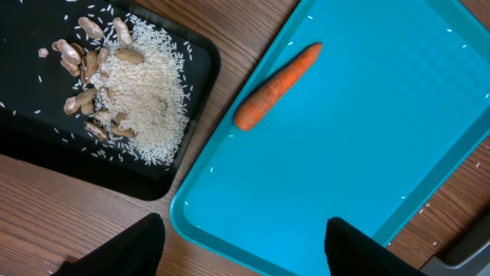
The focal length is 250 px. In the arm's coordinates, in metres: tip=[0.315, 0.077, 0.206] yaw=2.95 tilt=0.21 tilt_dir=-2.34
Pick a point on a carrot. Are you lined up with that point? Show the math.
Carrot: at (254, 108)
Going straight down, the gripper lands at: (225, 120)
Offset right in the picture ≈ 0.032 m
Offset up in the picture ≈ 0.015 m
Picture right, in the arm's axes = (cos(yaw), sin(yaw)) = (cos(2.95), sin(2.95)) = (-0.982, 0.190)
Picture up, in the arm's axes = (-sin(yaw), cos(yaw)) = (-0.190, -0.982)
Move = offset right * picture right + offset up * picture up = 0.032 * (-0.982, 0.190) + 0.015 * (-0.190, -0.982) = (-0.034, -0.009) m
Target = tip + move = (0.315, 0.077) + (-0.034, -0.009) = (0.281, 0.068) m
Length of the move = sqrt((-0.034)^2 + (-0.009)^2) = 0.035 m
Lined up (within 0.02 m)? 0.035 >= 0.02, so no
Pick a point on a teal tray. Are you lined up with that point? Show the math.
Teal tray: at (360, 142)
Going straight down, the gripper lands at: (225, 120)
Offset right in the picture ≈ 0.176 m
Offset up in the picture ≈ -0.035 m
Picture right, in the arm's axes = (cos(yaw), sin(yaw)) = (cos(2.95), sin(2.95)) = (-0.982, 0.190)
Picture up, in the arm's axes = (-sin(yaw), cos(yaw)) = (-0.190, -0.982)
Move = offset right * picture right + offset up * picture up = 0.176 * (-0.982, 0.190) + (-0.035) * (-0.190, -0.982) = (-0.166, 0.068) m
Target = tip + move = (0.315, 0.077) + (-0.166, 0.068) = (0.149, 0.145) m
Length of the move = sqrt((-0.166)^2 + 0.068^2) = 0.179 m
Lined up (within 0.02 m)? 0.179 >= 0.02, so no
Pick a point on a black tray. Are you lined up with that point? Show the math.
Black tray: at (34, 26)
Going straight down, the gripper lands at: (225, 120)
Offset right in the picture ≈ -0.191 m
Offset up in the picture ≈ 0.096 m
Picture right, in the arm's axes = (cos(yaw), sin(yaw)) = (cos(2.95), sin(2.95)) = (-0.982, 0.190)
Picture up, in the arm's axes = (-sin(yaw), cos(yaw)) = (-0.190, -0.982)
Move = offset right * picture right + offset up * picture up = -0.191 * (-0.982, 0.190) + 0.096 * (-0.190, -0.982) = (0.169, -0.131) m
Target = tip + move = (0.315, 0.077) + (0.169, -0.131) = (0.484, -0.054) m
Length of the move = sqrt(0.169^2 + (-0.131)^2) = 0.214 m
Lined up (within 0.02 m)? 0.214 >= 0.02, so no
